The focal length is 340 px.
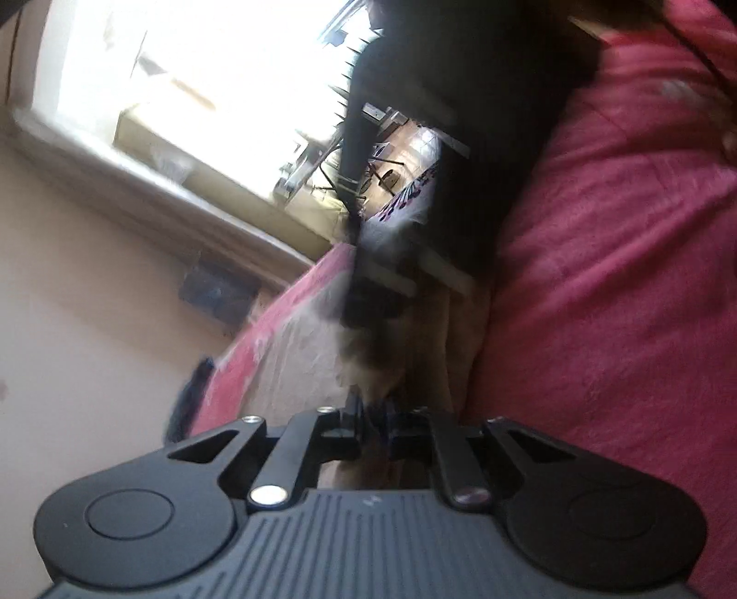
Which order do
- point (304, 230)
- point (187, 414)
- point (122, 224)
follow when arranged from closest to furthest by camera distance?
point (187, 414), point (122, 224), point (304, 230)

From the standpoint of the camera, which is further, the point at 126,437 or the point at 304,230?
the point at 304,230

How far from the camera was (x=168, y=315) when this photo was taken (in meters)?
1.483

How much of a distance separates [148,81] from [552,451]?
2.518 m

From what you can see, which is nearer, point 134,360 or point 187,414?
point 187,414

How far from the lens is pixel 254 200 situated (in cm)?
181.2

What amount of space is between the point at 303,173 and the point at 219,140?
67.2cm

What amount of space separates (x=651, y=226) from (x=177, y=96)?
2515 mm

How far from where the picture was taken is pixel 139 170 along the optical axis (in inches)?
49.83

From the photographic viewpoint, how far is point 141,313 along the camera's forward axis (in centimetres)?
139.0

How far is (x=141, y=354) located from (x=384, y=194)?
1.720 m

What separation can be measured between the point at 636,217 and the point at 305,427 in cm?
16.6

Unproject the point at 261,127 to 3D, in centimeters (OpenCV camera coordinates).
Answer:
(-81.0, -131.5, 212.7)

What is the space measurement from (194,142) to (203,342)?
122.9cm

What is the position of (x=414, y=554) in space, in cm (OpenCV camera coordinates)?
(0.7, 3.9, 4.2)

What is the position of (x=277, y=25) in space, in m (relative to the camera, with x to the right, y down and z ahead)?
(-0.810, -2.408, 2.039)

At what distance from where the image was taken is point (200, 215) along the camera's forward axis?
141.8 cm

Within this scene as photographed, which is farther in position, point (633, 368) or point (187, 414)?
point (187, 414)

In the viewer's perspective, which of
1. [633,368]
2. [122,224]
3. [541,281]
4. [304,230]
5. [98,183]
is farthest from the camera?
[304,230]

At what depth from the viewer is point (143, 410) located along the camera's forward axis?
130.2 centimetres

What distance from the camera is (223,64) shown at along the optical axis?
1935mm

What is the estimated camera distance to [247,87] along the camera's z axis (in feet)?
6.808

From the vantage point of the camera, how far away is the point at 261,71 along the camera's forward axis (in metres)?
2.180
